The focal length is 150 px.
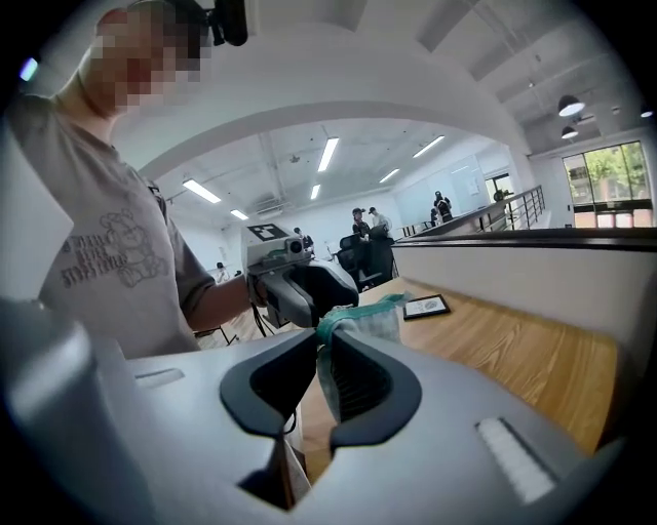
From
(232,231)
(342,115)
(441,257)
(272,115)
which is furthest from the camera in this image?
(232,231)

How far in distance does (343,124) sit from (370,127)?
739 millimetres

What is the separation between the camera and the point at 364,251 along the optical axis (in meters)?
2.10

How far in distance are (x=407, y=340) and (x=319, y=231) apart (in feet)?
16.85

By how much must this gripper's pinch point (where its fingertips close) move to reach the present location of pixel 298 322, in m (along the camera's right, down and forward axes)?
(-0.021, 0.011, 0.034)

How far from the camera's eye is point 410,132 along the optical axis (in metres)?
3.38

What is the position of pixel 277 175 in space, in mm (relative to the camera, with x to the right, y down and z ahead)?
(-1462, -2347, 4138)

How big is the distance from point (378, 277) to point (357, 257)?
62.5 cm

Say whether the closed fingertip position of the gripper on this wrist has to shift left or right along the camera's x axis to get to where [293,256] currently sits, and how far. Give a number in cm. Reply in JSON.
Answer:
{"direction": "left", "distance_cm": 4.3}

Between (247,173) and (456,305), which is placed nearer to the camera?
(456,305)

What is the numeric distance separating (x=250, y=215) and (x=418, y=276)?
5832mm

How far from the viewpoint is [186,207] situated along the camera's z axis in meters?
3.39

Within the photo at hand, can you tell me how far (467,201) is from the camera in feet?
11.64

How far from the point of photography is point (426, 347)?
427 millimetres

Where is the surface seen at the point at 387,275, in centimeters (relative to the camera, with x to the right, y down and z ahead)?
(66.8, 21.8, 166.0)

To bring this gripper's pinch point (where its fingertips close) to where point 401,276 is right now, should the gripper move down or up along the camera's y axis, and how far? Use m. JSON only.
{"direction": "down", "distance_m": 0.103}

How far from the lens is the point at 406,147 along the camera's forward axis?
410.2 centimetres

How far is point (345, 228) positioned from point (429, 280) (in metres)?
4.79

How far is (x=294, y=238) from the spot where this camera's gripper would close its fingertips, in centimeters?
15.1

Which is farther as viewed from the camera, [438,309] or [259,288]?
[438,309]

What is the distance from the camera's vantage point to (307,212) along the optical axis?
5484mm

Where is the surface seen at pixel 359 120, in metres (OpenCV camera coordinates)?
(0.710, -2.996, 2.746)

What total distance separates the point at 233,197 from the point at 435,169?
21.612 feet

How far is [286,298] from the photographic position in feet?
0.48

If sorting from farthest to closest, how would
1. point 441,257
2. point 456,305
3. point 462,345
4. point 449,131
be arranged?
point 449,131 > point 441,257 > point 456,305 > point 462,345

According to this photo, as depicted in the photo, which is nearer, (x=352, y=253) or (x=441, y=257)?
(x=441, y=257)

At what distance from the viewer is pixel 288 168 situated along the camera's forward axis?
13.182 ft
